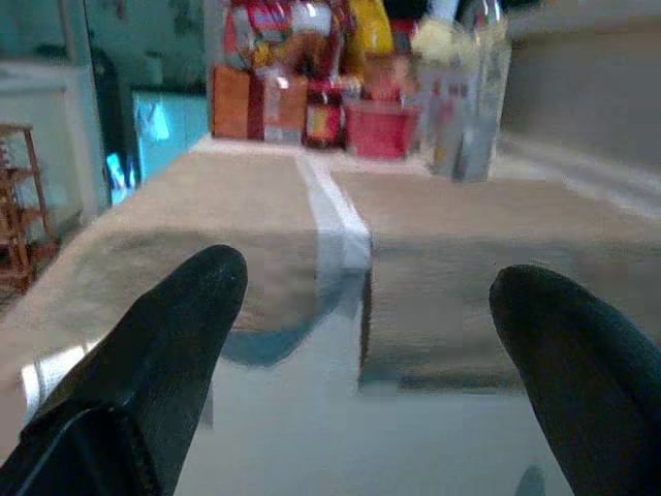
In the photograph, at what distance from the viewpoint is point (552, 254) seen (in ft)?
1.256

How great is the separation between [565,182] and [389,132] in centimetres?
26.3

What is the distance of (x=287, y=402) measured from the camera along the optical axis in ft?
1.456

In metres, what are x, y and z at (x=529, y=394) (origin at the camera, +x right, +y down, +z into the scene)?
(0.041, 0.031, 0.089)

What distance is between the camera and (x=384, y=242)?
35.6 centimetres

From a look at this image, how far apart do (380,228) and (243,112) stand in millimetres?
466

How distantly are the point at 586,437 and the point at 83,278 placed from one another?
1.108 feet

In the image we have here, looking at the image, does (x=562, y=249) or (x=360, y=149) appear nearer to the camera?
(x=562, y=249)

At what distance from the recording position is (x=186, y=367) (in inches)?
2.85

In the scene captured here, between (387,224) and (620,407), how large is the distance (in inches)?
12.52

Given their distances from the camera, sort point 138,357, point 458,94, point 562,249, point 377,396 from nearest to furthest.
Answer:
point 138,357
point 562,249
point 377,396
point 458,94

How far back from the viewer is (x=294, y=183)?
49.5 cm

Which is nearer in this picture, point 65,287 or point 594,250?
point 65,287

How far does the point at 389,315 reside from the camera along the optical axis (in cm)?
37.7

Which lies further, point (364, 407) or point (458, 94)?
point (458, 94)

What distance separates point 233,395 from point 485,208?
33.2 cm

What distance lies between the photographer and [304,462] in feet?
1.596

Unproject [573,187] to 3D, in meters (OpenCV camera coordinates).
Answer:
(0.331, -0.084, 0.575)

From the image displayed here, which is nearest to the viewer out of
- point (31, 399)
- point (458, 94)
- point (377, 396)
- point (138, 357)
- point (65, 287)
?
point (138, 357)

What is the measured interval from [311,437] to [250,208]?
268mm

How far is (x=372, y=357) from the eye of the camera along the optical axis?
0.401 metres

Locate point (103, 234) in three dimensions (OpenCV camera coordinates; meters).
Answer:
(-0.176, -0.011, 0.318)

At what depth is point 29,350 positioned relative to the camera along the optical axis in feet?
0.974
